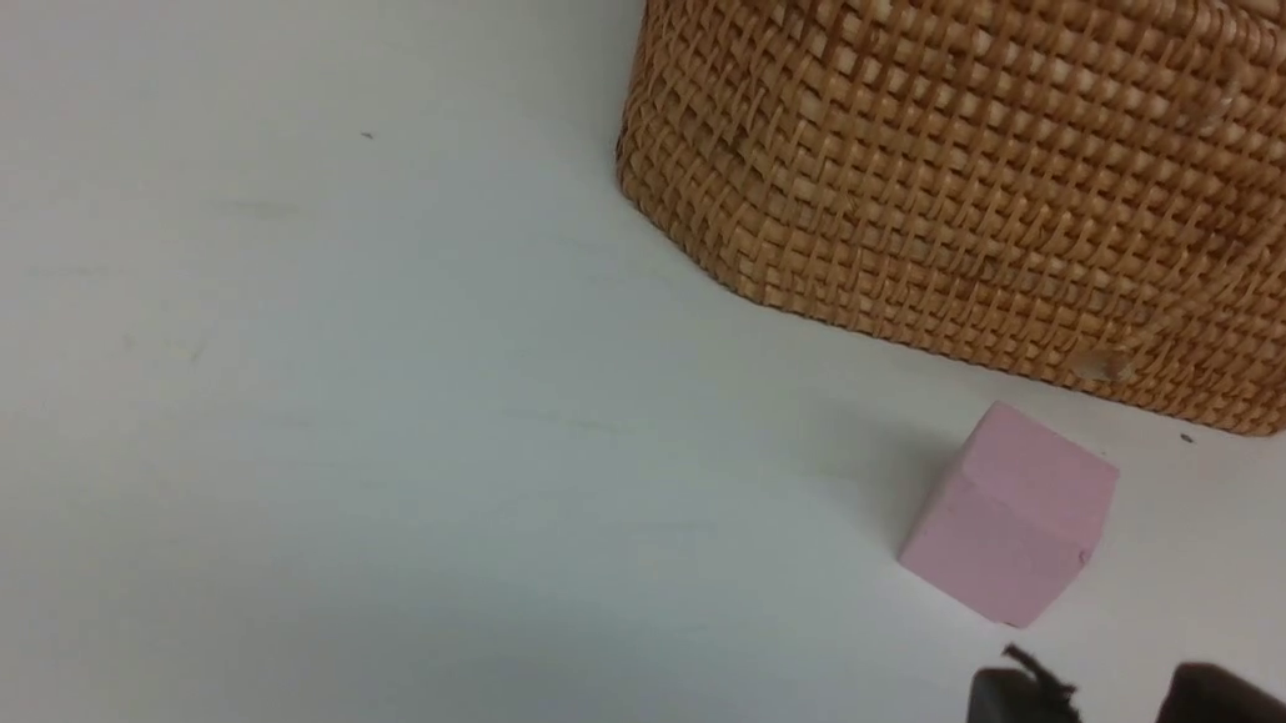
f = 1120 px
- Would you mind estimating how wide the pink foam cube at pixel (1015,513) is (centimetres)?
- It's about 3.6 centimetres across.
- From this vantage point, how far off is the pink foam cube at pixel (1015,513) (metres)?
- Roughly 0.250 metres.
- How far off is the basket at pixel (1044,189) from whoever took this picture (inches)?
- 11.8 inches or so.
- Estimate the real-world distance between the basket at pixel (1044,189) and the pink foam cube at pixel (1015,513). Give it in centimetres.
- Best guess: 10.0 centimetres.
